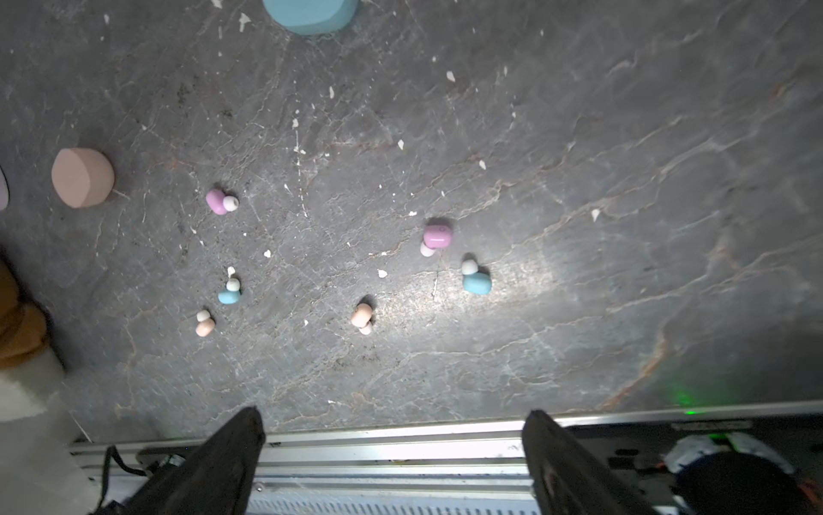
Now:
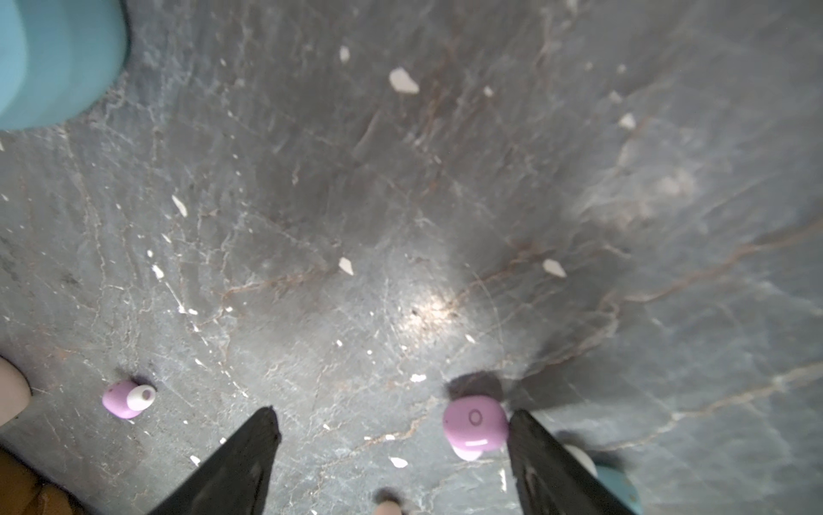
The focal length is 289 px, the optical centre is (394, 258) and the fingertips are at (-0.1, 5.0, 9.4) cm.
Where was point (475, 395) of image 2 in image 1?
[436, 227]
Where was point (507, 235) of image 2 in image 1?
[469, 146]
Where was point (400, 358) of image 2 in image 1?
[408, 200]
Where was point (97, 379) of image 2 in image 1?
[190, 189]
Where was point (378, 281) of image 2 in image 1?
[412, 155]
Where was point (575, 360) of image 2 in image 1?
[481, 211]
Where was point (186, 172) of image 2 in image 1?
[344, 78]
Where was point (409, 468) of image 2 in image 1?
[387, 278]
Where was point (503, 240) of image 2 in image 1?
[467, 148]
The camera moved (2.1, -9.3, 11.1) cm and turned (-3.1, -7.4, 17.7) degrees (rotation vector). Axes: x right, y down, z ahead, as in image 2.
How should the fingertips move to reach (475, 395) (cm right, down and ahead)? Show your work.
Same point in image 1: (436, 227)
Lens distortion: small
Without the rotation = (436, 227) rotated by (3.1, 7.4, -17.7) degrees = (461, 193)
Parallax in y = 193 - 395 = -202 px
Pixels from centre = 193 - 258 = -65 px
Depth = (focal length × move down - pixels from centre × move ahead) / parallax = (289 × (-9.3) - (-65) × 11.1) / (-202) = (-2687.7 - (-721.5)) / (-202) = -1966.2 / (-202) = 9.7 cm
Right of the camera ≈ 2.8 cm
Down from the camera ≈ 4.4 cm
From the fingertips = (right, down, depth) - fingertips = (2.8, 4.4, 9.7) - (-0.1, 5.0, 9.4) = (2.9, -0.6, 0.3) cm
Between the fingers? maybe
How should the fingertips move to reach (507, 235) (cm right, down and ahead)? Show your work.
Same point in image 1: (469, 146)
Lens distortion: small, but non-square pixels can throw off triangulation
Depth by eye ≈ 7.4 cm
Right of the camera = (x - centre x) × depth / focal length = (507 - 394) × 7.4 / 289 = 2.9 cm
Down from the camera = (y - centre y) × depth / focal length = (235 - 258) × 7.4 / 289 = -0.6 cm
From the fingertips = (right, down, depth) - fingertips = (2.9, -0.6, 7.4) - (-0.1, 5.0, 9.4) = (3.0, -5.6, -2.0) cm
Between the fingers? no
